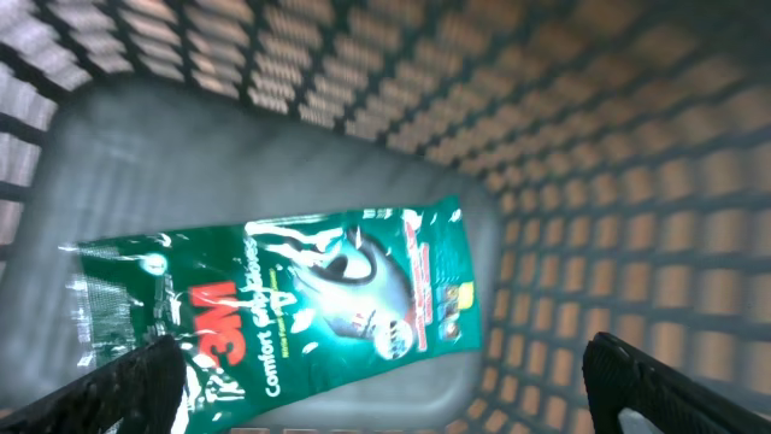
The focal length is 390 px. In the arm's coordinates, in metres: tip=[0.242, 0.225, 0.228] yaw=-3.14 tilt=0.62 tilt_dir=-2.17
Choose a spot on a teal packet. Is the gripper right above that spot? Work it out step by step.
Teal packet: pixel (304, 301)
Spot straight below the gripper: (278, 274)
Gap right in the picture ≈ 0.019 m
Gap up in the picture ≈ -0.021 m
Picture right, in the arm's axes = (cos(yaw), sin(yaw)) = (cos(-3.14), sin(-3.14)) = (-1.000, -0.002)
Picture up, in the arm's axes = (-sin(yaw), cos(yaw)) = (0.002, -1.000)
Move = gap right × picture right + gap up × picture up = 0.019 × (-1.000, -0.002) + (-0.021) × (0.002, -1.000) = (-0.019, 0.021) m
Goal = tip + move = (0.242, 0.225) + (-0.019, 0.021) = (0.223, 0.246) m
Length of the move = √((-0.019)² + 0.021²) = 0.028 m
Lined up (within 0.02 m)? 0.028 ≥ 0.02, so no
